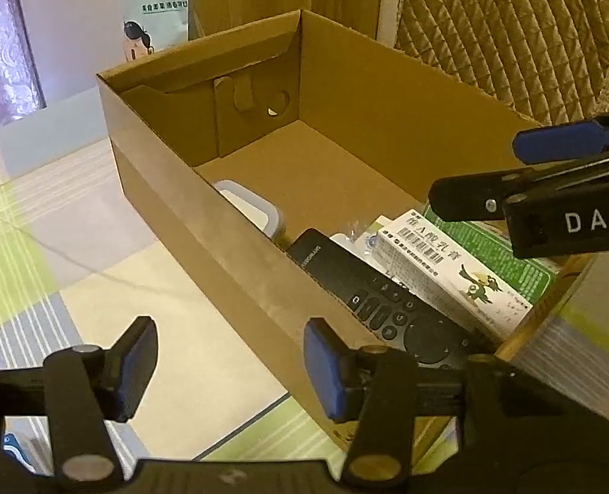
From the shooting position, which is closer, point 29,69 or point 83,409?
point 83,409

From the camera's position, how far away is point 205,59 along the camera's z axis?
0.381 m

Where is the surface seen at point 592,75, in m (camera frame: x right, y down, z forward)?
(0.421, -0.230, 0.582)

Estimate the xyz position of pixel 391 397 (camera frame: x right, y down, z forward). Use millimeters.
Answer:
(16, 27, 85)

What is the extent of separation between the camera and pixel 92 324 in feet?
1.076

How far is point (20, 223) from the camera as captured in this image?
1.275ft

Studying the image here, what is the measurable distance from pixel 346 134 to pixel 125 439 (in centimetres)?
33.8

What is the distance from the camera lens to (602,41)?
543mm

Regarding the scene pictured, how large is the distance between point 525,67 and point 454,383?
0.715m

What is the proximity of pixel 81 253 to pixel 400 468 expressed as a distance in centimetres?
36.5

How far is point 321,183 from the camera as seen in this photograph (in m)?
0.447

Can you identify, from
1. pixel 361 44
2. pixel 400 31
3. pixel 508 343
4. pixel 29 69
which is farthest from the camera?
pixel 29 69

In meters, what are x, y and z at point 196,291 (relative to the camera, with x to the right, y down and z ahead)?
(-0.080, 0.033, 0.358)

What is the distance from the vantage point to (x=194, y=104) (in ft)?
1.323

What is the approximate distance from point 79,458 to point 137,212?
1.214ft

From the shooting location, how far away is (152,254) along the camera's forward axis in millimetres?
378

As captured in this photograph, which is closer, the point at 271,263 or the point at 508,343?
the point at 508,343

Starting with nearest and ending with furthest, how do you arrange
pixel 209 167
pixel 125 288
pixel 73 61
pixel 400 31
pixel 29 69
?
1. pixel 125 288
2. pixel 209 167
3. pixel 400 31
4. pixel 73 61
5. pixel 29 69

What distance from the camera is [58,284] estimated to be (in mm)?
348

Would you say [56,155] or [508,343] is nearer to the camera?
[508,343]

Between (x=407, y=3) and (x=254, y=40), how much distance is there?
1.574 feet

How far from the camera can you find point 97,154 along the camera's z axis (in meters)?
0.462

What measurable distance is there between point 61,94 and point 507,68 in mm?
1017
